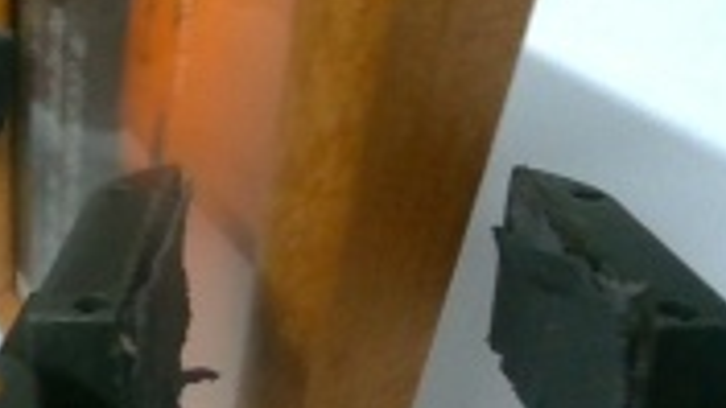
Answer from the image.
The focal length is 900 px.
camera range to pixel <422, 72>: 86 mm
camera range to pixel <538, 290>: 92 mm
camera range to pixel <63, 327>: 70 mm
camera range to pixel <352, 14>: 81 mm
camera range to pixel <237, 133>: 88 mm
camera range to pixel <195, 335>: 103 mm
